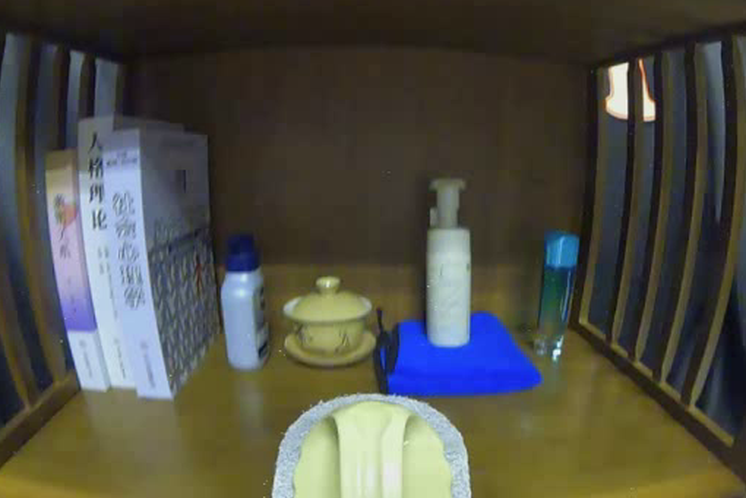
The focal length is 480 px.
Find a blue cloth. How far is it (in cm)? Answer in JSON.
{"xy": [483, 366], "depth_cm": 41.1}
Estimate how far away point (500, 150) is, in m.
0.489
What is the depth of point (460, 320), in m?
0.464
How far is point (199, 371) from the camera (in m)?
0.431
